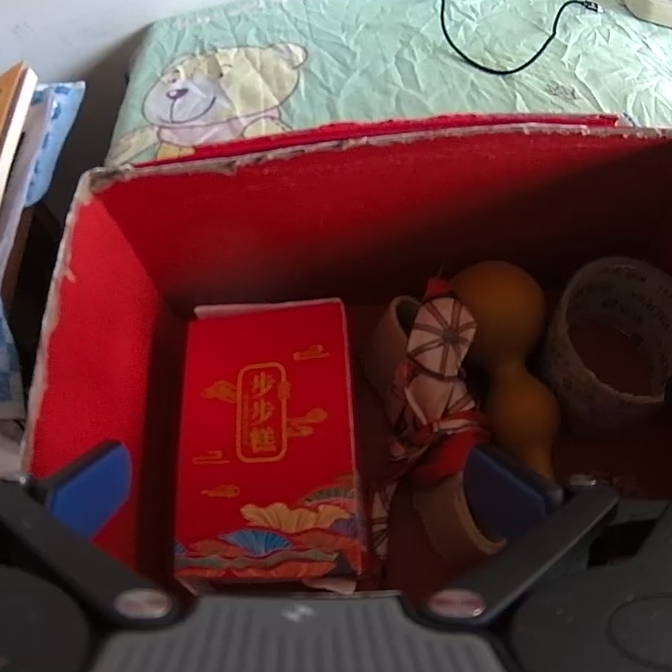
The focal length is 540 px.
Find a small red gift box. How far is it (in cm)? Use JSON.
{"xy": [267, 481], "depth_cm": 22.1}
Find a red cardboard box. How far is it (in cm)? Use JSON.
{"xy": [358, 218], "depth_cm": 24.4}
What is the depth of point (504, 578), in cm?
6.4
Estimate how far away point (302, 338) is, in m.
0.25
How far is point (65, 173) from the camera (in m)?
0.71
